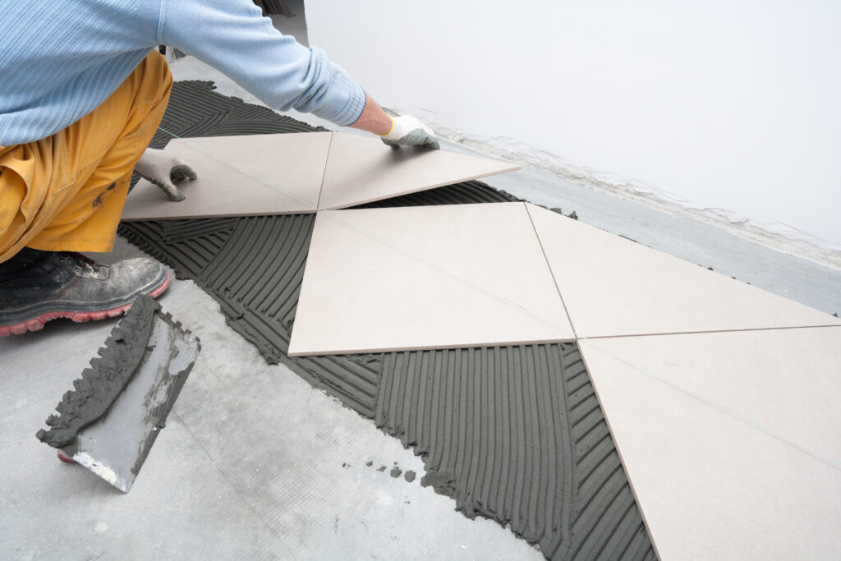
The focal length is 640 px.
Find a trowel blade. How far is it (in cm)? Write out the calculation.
Location: (138, 408)
Opposite edges: (99, 475), (183, 330)
Apparent size = √((183 − 99)² + (475 − 330)²) = 168 px
Physical size ≈ 24.8 cm
Distance = focal length × physical size / apparent size = 640 × 24.8 / 168 = 94.5 cm
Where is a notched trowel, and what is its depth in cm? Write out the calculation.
Location: (124, 395)
Opposite edges: (85, 466), (169, 316)
Apparent size = √((169 − 85)² + (466 − 316)²) = 172 px
Physical size ≈ 25.4 cm
Distance = focal length × physical size / apparent size = 640 × 25.4 / 172 = 94.5 cm
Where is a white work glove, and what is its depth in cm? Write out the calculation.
Location: (164, 172)
Opposite edges: (140, 156), (191, 180)
Apparent size = √((191 − 140)² + (180 − 156)²) = 56 px
Physical size ≈ 11.9 cm
Distance = focal length × physical size / apparent size = 640 × 11.9 / 56 = 136.0 cm
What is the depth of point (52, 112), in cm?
95.8
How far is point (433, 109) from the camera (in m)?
1.735
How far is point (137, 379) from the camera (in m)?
0.979
